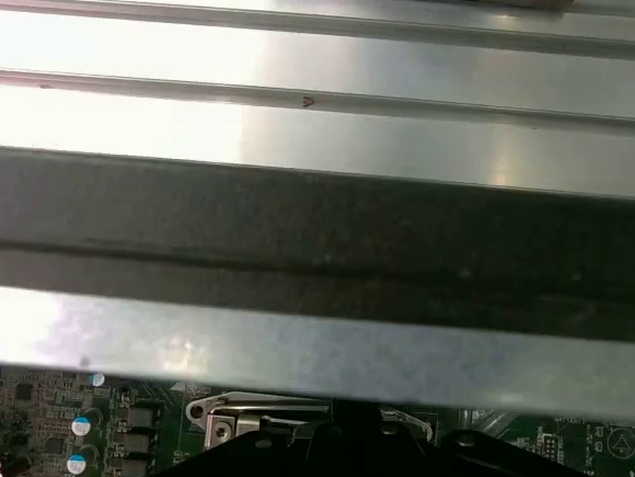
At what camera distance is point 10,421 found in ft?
0.61

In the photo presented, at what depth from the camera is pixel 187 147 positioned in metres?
0.22

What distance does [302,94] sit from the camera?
22.0cm

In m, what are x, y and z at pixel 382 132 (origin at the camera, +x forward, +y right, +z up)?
(0.214, 0.032, 0.053)

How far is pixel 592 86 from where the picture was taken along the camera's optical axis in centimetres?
21.2

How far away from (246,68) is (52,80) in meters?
0.10

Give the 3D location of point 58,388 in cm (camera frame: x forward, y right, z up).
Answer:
(18.6, -11.0, -6.4)

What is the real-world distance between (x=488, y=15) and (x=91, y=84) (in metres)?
0.20

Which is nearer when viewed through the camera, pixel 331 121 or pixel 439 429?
pixel 439 429

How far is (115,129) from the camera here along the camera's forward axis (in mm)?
217

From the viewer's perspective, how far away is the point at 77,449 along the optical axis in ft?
0.60

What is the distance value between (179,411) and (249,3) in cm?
19.7

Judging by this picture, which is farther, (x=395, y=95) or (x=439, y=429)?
(x=395, y=95)

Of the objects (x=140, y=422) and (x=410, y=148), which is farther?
(x=410, y=148)

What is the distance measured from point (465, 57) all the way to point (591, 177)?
0.281ft

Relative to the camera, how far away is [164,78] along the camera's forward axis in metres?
0.22

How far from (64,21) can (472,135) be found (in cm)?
21.5

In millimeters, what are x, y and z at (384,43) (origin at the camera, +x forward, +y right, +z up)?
(217, 34, 98)

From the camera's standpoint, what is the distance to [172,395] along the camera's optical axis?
0.603ft

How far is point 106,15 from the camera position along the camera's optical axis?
222mm

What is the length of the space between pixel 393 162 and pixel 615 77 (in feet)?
0.40
